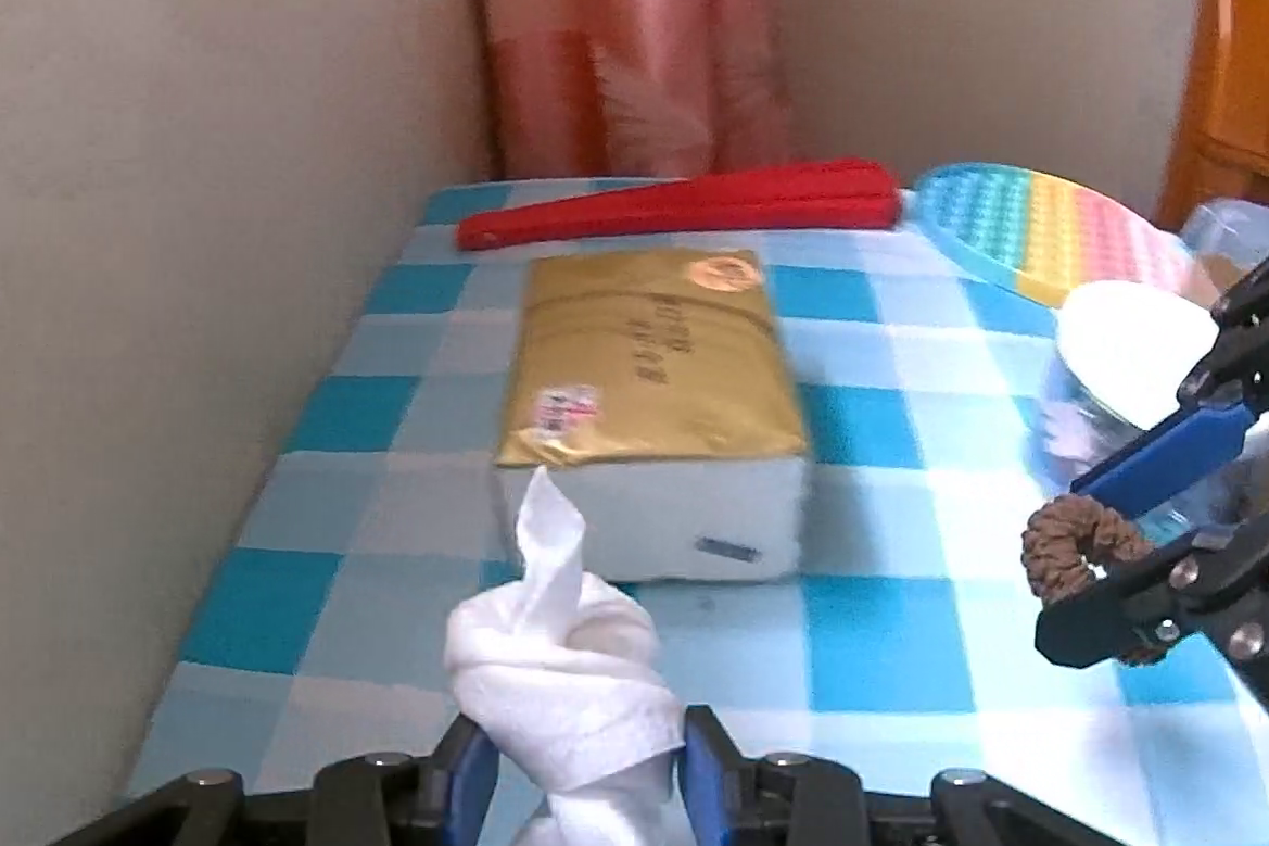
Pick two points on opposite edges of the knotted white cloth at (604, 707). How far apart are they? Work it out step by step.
Actual size ≈ 3.3 cm
Endpoints: (487, 730), (674, 695)
Size in pixels = √((674 − 487)² + (730 − 695)²) = 190 px
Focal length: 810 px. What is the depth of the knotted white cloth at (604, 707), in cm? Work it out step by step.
Depth = focal length × actual size ÷ size in pixels = 810 × 3.3 ÷ 190 = 14.1 cm
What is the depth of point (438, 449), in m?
0.337
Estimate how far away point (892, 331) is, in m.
0.383
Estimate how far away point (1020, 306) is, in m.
0.399
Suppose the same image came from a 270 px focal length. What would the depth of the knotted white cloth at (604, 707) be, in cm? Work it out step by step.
Depth = focal length × actual size ÷ size in pixels = 270 × 3.3 ÷ 190 = 4.7 cm
